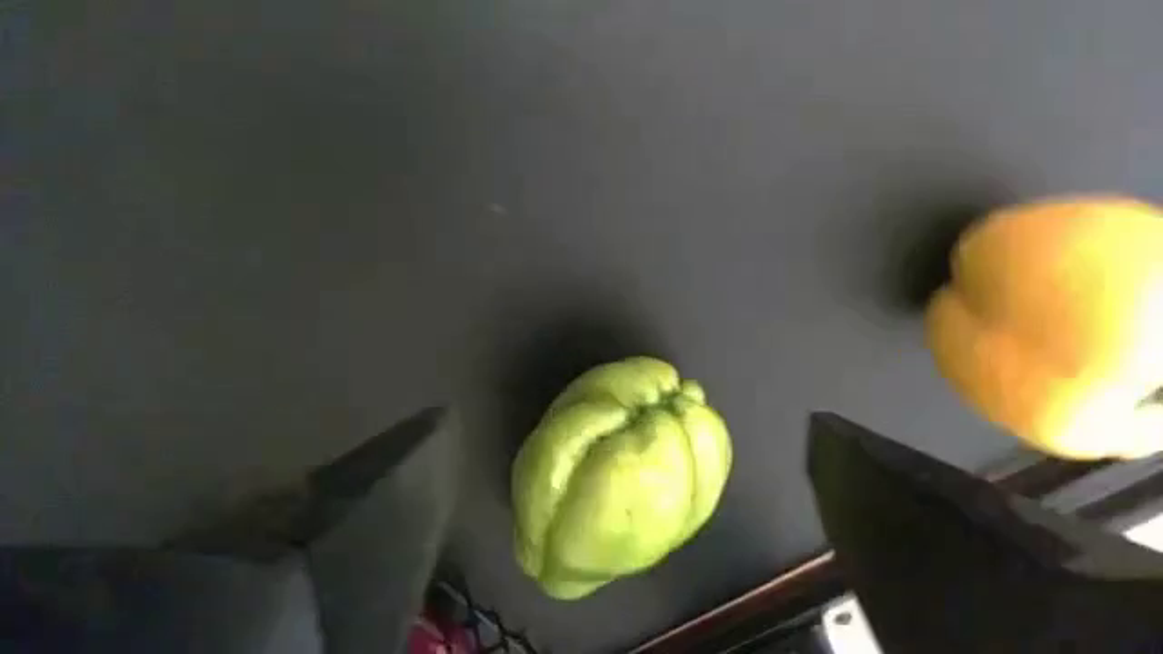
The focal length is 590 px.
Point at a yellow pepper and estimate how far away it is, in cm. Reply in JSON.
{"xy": [1065, 326], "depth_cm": 16.6}
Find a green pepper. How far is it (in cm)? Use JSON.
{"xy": [620, 475], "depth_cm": 14.4}
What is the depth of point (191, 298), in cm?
17.1
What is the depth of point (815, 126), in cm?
18.2
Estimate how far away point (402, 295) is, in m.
0.184
